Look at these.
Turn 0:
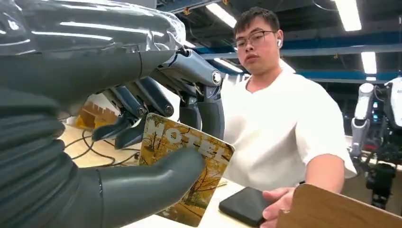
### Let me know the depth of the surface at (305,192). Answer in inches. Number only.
5

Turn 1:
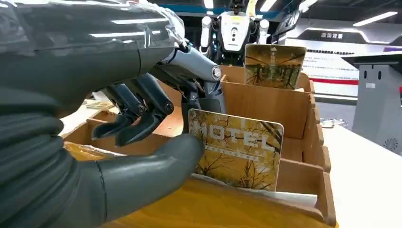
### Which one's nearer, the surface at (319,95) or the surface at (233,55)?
surface at (233,55)

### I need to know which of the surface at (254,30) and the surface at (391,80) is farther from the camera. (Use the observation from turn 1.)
surface at (254,30)

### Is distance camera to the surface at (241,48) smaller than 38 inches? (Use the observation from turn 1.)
No

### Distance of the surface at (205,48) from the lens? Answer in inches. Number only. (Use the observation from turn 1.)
85

